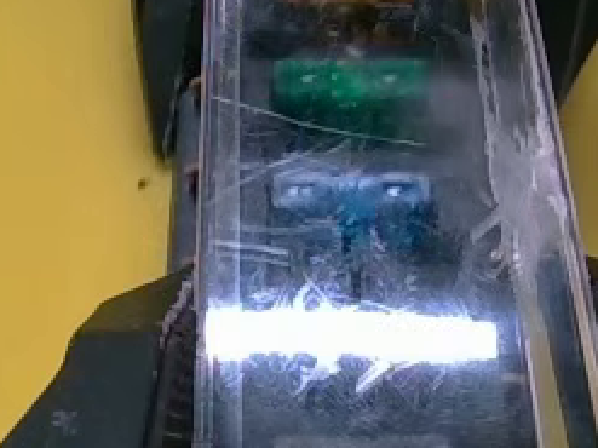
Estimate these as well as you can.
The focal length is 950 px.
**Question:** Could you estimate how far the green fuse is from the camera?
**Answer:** 107mm

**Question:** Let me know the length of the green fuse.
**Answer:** 17mm

